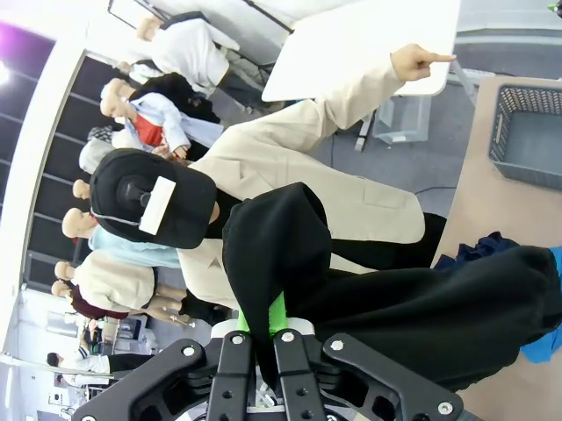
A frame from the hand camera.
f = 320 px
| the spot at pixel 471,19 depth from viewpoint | 1.59m |
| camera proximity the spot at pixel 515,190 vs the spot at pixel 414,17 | The spot at pixel 515,190 |
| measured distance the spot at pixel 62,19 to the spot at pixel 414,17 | 4.23m |
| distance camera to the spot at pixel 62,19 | 2.88m |
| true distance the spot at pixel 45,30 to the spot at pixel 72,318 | 4.41m |
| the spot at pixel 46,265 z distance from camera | 3.96m |
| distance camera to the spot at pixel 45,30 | 3.13m |
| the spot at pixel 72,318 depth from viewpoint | 4.02m |
